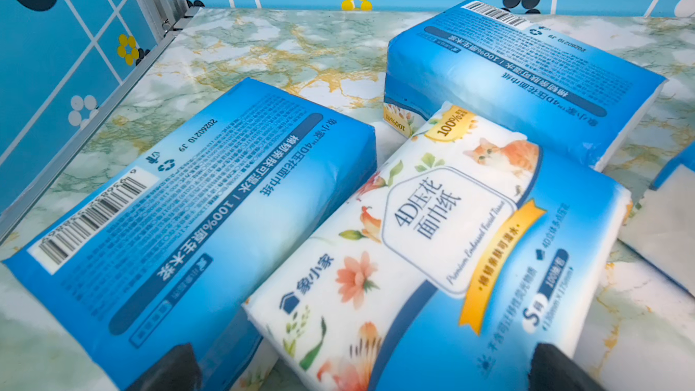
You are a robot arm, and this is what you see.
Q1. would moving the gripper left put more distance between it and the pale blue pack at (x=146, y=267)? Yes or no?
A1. no

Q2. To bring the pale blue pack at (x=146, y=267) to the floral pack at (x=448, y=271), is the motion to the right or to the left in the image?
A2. right

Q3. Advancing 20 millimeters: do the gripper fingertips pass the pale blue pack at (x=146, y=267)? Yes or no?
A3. no

